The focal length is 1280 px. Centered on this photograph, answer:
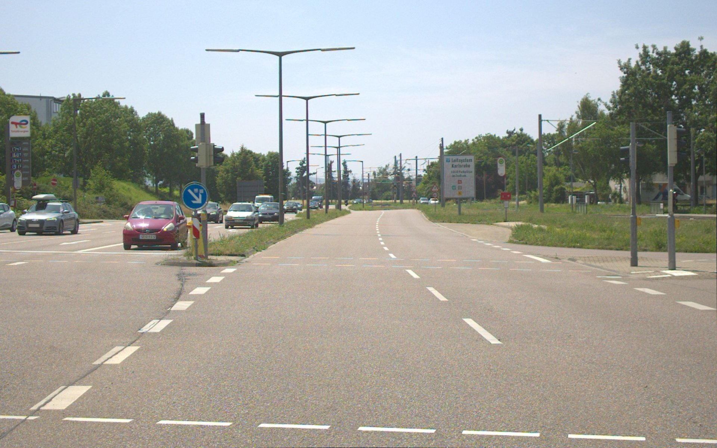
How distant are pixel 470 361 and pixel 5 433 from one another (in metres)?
5.13

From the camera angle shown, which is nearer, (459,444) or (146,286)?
(459,444)

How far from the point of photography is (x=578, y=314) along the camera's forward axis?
692 inches

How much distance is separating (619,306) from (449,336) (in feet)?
17.2

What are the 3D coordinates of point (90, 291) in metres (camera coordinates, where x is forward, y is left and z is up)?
(21.12, 4.38, -1.18)

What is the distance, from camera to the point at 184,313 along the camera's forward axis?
1726 cm

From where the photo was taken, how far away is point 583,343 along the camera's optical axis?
13918 millimetres

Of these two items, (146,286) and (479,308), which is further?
(146,286)

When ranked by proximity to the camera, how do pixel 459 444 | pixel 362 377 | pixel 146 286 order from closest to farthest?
1. pixel 459 444
2. pixel 362 377
3. pixel 146 286

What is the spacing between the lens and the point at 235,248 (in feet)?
116

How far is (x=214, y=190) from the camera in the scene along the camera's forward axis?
3037 centimetres

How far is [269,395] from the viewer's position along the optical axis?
394 inches

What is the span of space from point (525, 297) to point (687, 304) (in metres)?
2.53

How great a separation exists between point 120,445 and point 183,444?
1.29 feet

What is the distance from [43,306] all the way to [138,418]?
980 cm

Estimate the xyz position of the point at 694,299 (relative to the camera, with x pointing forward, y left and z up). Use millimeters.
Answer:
(20241, -5360, -1258)

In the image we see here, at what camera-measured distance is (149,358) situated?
12428mm

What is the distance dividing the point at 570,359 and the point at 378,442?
4.72 meters

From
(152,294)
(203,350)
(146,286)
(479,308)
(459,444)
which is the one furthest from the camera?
(146,286)

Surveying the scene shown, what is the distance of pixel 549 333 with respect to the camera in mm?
14843

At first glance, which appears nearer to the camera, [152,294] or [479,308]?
[479,308]

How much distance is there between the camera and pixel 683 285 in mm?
23849

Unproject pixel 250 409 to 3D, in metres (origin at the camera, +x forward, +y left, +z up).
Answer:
(9.38, 0.78, -1.39)
